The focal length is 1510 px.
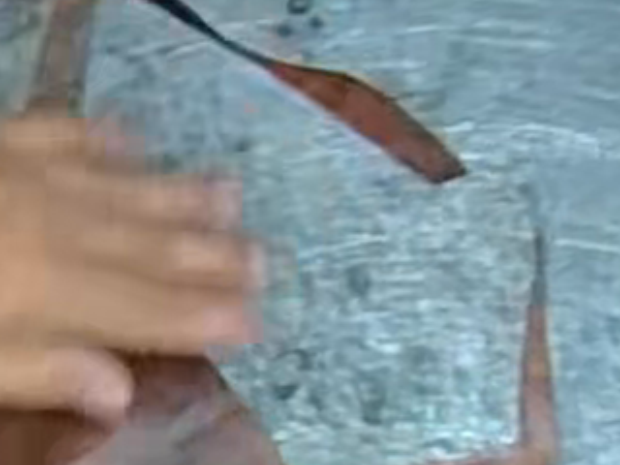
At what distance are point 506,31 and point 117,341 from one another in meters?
0.181

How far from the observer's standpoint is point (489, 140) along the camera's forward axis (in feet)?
1.669

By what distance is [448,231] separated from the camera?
1.628 ft

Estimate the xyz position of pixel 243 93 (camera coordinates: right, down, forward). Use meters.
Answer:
(-0.022, -0.045, 0.499)

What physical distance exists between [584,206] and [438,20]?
0.078 meters

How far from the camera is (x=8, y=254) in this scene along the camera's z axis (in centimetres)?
39.1

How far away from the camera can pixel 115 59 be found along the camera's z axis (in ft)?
1.634

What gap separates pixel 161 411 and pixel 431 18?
0.164 metres

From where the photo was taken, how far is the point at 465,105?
512 mm

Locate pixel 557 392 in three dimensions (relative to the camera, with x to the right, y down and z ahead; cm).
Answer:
(7.4, 4.9, 48.2)

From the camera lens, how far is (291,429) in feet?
1.533

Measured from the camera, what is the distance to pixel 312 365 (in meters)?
0.475

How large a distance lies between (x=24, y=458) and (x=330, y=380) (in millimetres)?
97

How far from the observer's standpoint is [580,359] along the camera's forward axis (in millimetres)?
487

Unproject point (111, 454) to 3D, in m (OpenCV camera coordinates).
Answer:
(-0.059, 0.067, 0.453)

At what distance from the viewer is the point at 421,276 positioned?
49.1cm
